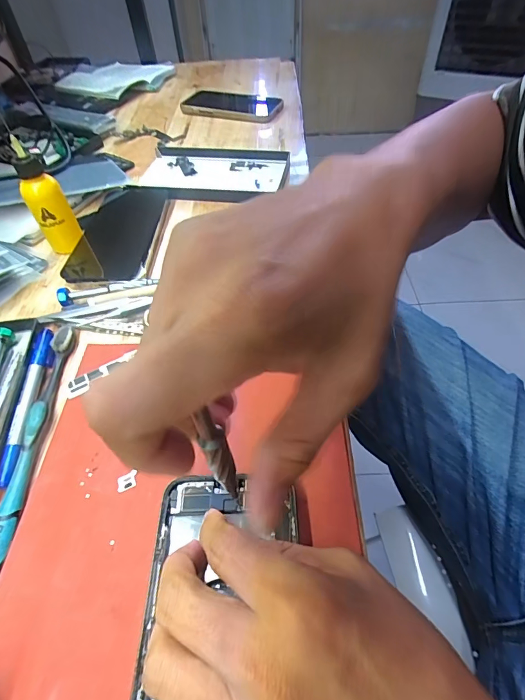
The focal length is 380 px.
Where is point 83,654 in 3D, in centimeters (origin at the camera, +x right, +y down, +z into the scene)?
(-8.6, 14.7, 18.1)

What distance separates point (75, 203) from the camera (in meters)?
0.432

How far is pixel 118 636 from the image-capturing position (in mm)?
186

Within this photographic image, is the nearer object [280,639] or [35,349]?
[280,639]

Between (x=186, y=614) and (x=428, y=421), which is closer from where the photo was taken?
(x=186, y=614)

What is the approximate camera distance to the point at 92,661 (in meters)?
0.179

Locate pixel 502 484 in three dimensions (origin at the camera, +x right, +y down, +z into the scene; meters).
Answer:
(0.232, 0.130, 0.362)

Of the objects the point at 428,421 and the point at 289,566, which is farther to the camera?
the point at 428,421

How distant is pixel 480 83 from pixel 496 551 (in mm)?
1503

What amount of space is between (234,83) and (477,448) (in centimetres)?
72.1

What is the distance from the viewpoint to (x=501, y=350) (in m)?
1.196

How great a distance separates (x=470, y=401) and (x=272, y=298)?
1.244 feet

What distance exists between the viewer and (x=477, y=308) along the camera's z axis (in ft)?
4.034

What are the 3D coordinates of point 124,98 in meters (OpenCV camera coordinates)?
(-0.231, -0.421, 0.628)

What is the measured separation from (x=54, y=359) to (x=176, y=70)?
66.0 cm

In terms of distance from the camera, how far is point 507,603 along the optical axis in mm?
328

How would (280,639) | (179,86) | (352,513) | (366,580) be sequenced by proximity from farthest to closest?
(179,86)
(352,513)
(366,580)
(280,639)

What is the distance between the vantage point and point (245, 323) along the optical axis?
0.099 metres

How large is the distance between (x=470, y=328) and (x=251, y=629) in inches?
51.65

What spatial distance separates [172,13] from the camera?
1.356 m

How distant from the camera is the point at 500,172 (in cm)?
26.2

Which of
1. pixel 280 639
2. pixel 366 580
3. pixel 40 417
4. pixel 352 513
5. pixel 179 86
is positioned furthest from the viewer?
pixel 179 86

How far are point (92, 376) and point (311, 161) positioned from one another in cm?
187.1
